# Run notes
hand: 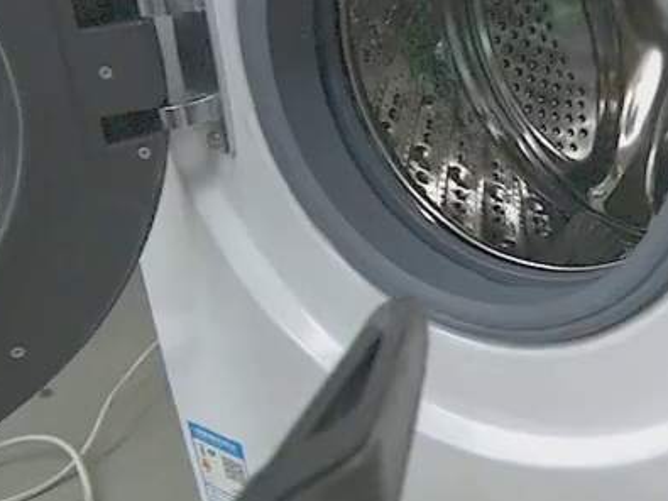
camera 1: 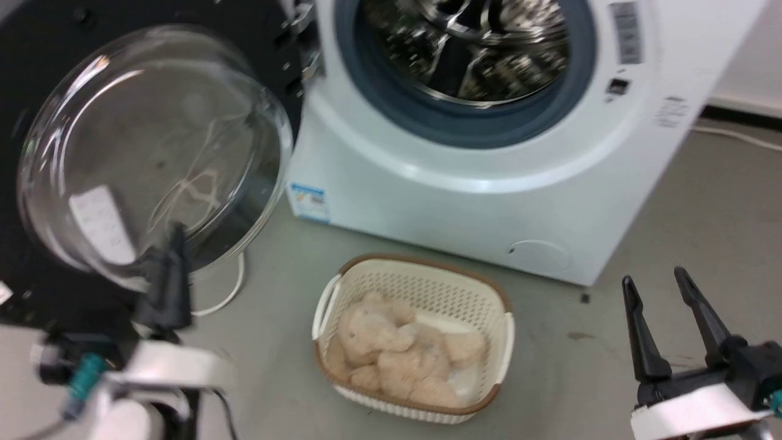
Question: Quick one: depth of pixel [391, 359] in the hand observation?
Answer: About 101 millimeters.

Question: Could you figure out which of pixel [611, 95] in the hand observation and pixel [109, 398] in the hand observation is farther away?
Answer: Pixel [109, 398] in the hand observation.

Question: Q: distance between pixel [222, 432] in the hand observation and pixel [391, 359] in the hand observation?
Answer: About 675 millimeters.

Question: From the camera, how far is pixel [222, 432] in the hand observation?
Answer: About 753 millimeters.

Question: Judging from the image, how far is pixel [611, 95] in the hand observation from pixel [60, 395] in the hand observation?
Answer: About 757 millimeters.

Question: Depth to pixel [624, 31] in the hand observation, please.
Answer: About 742 millimeters.

